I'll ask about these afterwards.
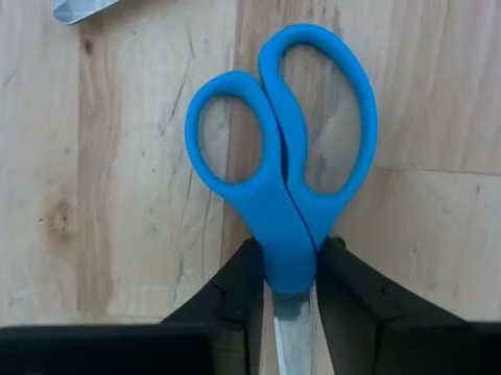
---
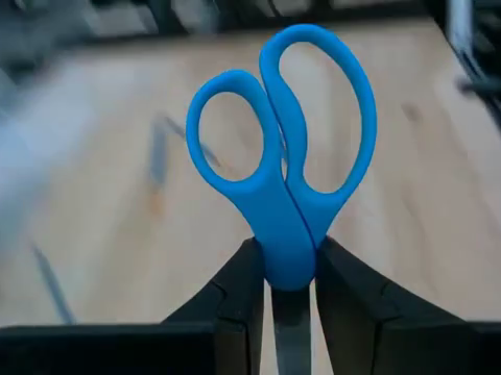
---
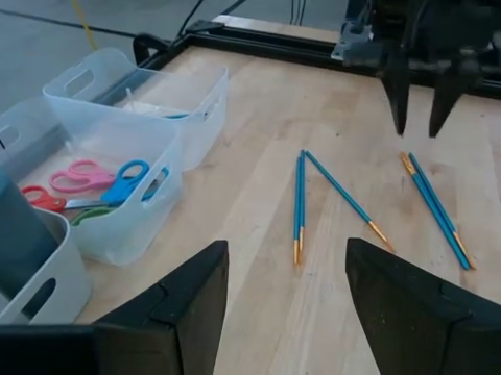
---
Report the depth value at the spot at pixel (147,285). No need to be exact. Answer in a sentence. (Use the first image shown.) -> The camera's distance to the spot at pixel (147,285) comes out to 11 cm.
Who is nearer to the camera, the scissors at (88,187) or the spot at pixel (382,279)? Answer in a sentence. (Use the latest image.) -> When the scissors at (88,187) and the spot at pixel (382,279) are compared by distance to the camera, the closer is the spot at pixel (382,279).
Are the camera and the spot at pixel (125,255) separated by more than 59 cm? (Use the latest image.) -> No
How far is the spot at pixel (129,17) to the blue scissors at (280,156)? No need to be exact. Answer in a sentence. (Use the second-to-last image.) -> The blue scissors at (280,156) lie at a distance from the spot at pixel (129,17) of about 77 cm.
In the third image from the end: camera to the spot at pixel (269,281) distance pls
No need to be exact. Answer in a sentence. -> The spot at pixel (269,281) lies at roughly 10 cm from the camera.
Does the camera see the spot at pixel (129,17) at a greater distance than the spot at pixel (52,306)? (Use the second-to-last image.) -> Yes
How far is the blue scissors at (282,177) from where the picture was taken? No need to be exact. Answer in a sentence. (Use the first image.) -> The z-distance from the camera to the blue scissors at (282,177) is 9 cm.
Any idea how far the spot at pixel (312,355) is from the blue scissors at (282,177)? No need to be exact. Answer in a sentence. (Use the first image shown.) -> Between the spot at pixel (312,355) and the blue scissors at (282,177), the distance is 6 cm.
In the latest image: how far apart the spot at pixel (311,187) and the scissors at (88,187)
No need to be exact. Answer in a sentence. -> distance from the spot at pixel (311,187) to the scissors at (88,187) is roughly 25 cm
